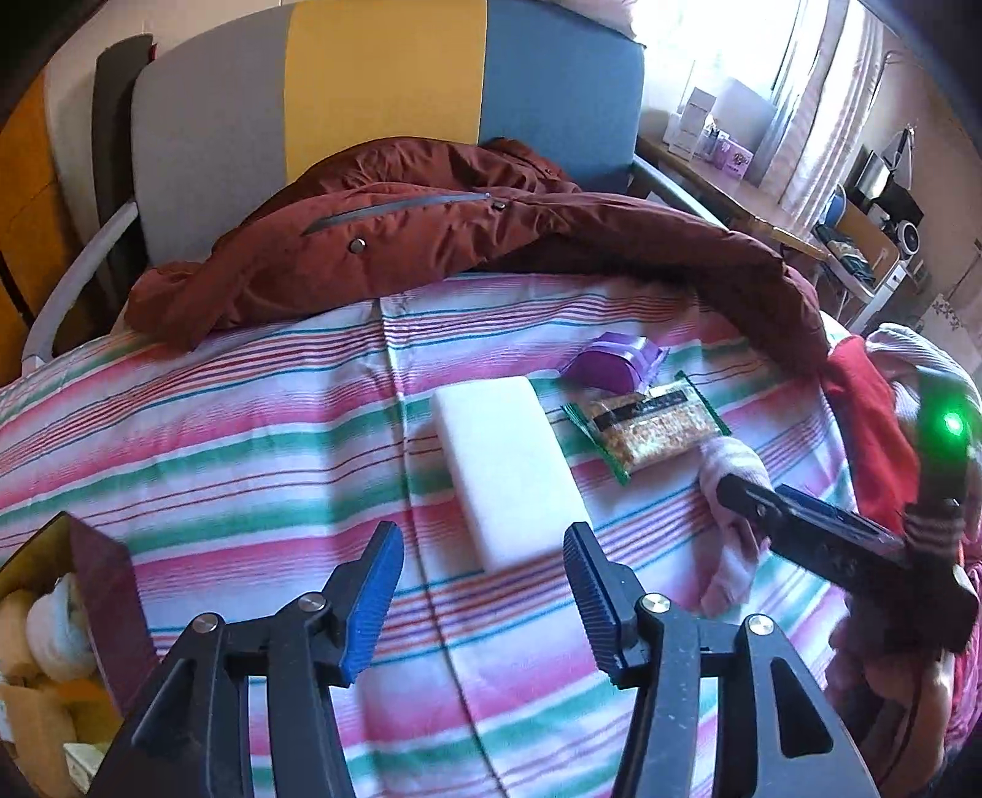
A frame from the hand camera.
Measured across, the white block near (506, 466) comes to 58 mm.
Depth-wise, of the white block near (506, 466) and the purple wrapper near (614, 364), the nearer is the white block.
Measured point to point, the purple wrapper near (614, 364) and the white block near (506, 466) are 97 mm apart.
